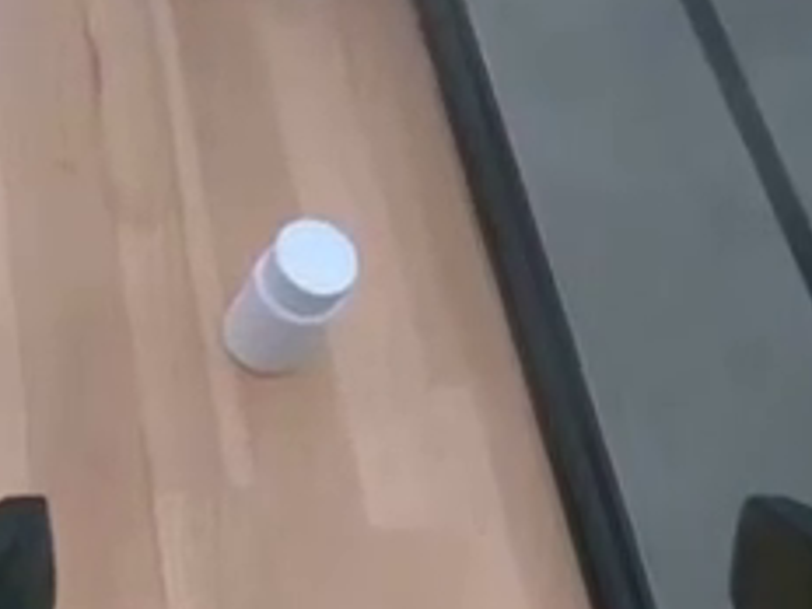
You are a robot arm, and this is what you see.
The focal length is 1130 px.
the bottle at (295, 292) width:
38 millimetres
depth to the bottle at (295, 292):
460 millimetres
